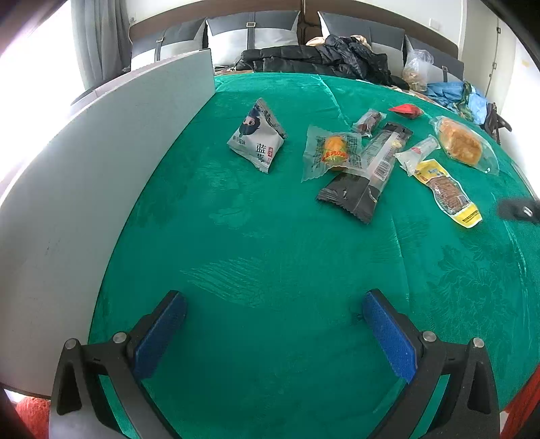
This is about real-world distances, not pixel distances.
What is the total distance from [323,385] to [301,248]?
8.2 cm

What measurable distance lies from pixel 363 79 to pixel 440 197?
86.5 centimetres

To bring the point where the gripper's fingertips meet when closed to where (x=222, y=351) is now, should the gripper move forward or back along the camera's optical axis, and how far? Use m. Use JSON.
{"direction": "back", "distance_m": 0.038}

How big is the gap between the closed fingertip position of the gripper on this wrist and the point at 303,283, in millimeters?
24

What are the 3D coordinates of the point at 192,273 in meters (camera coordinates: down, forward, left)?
(0.026, 0.119, 0.049)

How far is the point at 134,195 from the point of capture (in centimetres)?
15.2

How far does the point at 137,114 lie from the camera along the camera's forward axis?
13.3 cm

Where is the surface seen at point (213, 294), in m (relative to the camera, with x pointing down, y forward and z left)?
(0.036, 0.112, 0.034)

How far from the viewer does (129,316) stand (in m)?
0.100

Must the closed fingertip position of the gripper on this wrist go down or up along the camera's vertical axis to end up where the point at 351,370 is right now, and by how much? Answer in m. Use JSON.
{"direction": "down", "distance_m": 0.038}

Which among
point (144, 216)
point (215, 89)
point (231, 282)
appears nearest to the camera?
point (231, 282)

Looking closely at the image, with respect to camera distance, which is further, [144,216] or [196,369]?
[144,216]

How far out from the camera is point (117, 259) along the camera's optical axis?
0.123m

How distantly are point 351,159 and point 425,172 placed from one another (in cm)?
10.4

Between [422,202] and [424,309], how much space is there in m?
0.101

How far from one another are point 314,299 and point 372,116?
0.849 ft

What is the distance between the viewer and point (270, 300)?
4.36 inches

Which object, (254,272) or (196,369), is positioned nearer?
(196,369)

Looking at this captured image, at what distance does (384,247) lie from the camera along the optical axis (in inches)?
5.01

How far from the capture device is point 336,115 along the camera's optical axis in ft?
0.828

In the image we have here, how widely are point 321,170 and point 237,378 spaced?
158 mm

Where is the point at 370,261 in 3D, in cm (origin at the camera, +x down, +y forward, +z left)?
(1.9, 12.2, -6.2)

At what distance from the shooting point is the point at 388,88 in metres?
0.414

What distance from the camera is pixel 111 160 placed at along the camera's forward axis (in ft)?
0.379

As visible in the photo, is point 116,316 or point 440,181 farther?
point 440,181

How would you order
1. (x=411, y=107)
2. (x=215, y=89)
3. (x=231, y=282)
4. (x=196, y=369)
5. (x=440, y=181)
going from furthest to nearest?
(x=215, y=89), (x=411, y=107), (x=440, y=181), (x=231, y=282), (x=196, y=369)

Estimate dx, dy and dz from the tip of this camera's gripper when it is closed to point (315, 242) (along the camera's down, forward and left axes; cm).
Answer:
(-2.7, 0.0, -2.7)
